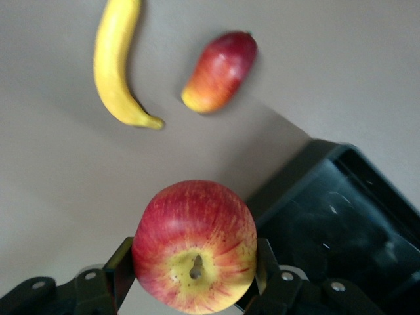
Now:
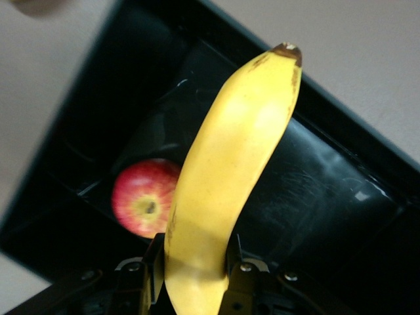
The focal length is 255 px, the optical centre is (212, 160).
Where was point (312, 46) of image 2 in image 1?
[375, 156]
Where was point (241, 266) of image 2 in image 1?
on the gripper
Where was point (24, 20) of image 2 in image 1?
[198, 117]
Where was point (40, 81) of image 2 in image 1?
[198, 155]
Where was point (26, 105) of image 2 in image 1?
[184, 168]
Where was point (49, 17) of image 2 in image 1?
[215, 118]
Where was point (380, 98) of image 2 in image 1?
[409, 189]
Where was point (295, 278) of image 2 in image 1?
on the gripper
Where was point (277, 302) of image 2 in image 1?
on the gripper
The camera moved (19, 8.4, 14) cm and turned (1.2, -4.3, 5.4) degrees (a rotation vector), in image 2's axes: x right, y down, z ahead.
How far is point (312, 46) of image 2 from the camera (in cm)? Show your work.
In image 1: (375, 156)
Lens distortion: small
Corrected for the turn = (375, 156) rotated by (-1.2, 4.3, -5.4) degrees = (402, 144)
Shift in y = 144 − 46 = 98 px
Pixels from centre = 144 − 160 = -16 px
Depth = (focal length × move down − pixels from centre × move ahead) ÷ shift = (255 × 8.4 − (-16) × 14) ÷ 98 = (2142 − (-224)) ÷ 98 = 2366 ÷ 98 = 24.1 cm
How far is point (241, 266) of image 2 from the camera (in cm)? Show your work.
In image 1: it moves with the camera, so can't triangulate
Depth by eye ≈ 11.8 cm
